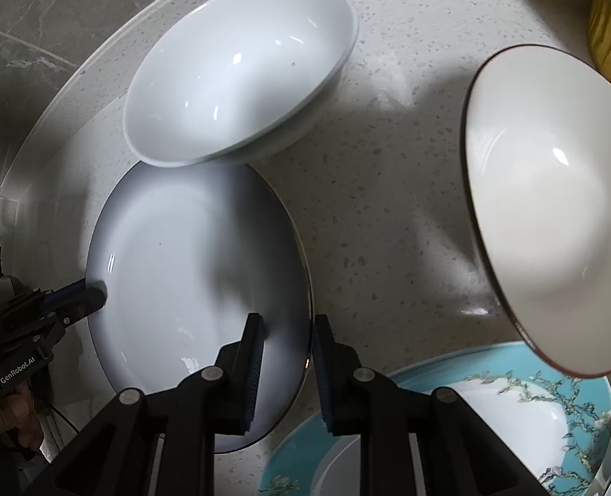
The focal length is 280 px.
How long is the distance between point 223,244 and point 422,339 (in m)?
0.118

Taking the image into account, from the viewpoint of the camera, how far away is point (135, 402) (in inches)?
2.08

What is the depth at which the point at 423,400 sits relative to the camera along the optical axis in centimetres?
6.4

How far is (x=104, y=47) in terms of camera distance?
142 millimetres

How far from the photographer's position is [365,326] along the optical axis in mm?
146

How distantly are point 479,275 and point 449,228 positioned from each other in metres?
0.031

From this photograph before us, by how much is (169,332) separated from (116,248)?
0.249ft

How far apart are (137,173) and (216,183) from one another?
65 mm

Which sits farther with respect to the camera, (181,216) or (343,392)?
(181,216)

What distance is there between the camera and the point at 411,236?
5.55 inches

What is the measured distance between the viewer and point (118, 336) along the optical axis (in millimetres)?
168

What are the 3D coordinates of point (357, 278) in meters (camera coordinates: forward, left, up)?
(0.149, -0.029, -0.017)

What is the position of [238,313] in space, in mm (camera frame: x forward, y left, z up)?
(133, 33, -33)

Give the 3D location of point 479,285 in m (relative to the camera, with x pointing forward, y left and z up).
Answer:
(0.126, -0.094, -0.019)

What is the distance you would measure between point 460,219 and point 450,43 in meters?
0.125

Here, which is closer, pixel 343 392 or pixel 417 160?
pixel 343 392

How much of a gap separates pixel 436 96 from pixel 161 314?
0.220m

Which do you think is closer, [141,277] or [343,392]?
[343,392]

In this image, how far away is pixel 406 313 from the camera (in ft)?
0.458

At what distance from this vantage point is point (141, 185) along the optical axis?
0.151 meters

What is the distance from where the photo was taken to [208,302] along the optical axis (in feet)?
0.464
